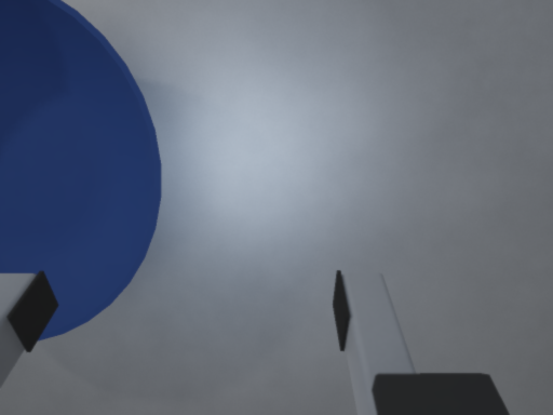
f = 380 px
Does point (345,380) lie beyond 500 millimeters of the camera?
No
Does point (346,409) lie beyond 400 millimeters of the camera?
No
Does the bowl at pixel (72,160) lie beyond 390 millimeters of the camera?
No
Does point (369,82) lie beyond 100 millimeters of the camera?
Yes
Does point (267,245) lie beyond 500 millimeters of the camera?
No
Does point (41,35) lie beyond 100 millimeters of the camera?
Yes
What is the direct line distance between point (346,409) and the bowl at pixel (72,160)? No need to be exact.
Roughly 203 millimeters
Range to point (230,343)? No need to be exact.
Roughly 218 millimeters
